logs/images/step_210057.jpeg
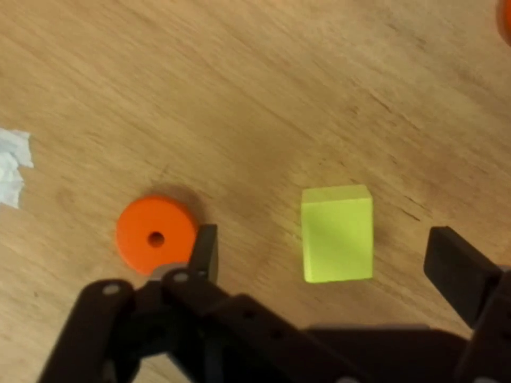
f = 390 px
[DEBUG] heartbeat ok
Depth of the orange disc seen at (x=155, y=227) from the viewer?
17.1 centimeters
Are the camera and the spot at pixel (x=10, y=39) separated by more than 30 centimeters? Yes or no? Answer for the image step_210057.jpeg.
no
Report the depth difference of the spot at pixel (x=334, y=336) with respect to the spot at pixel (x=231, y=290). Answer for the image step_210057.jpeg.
-9.7 centimeters
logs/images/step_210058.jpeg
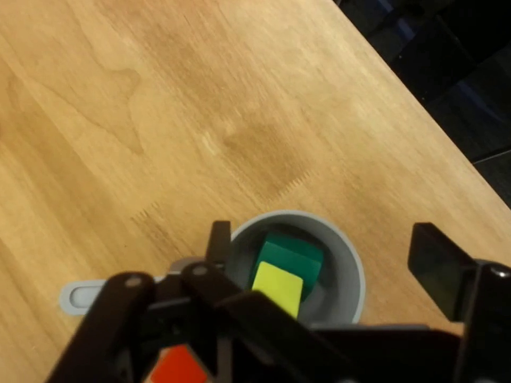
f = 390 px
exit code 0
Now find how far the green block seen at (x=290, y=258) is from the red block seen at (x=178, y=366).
9.4 centimeters
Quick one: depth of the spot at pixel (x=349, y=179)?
28.7 centimeters
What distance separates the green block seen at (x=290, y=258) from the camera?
23.6 centimeters
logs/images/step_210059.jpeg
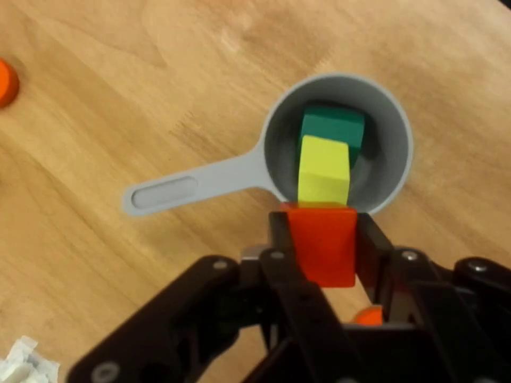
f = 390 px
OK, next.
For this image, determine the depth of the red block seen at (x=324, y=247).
16.0 centimeters
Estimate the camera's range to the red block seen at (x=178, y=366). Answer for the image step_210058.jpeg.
23.3 centimeters
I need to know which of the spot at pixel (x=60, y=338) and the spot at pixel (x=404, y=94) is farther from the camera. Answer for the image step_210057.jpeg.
the spot at pixel (x=404, y=94)
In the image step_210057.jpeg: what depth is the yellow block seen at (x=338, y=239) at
15.7 centimeters
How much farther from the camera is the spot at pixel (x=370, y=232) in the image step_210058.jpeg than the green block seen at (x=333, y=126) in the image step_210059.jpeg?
4.4 centimeters
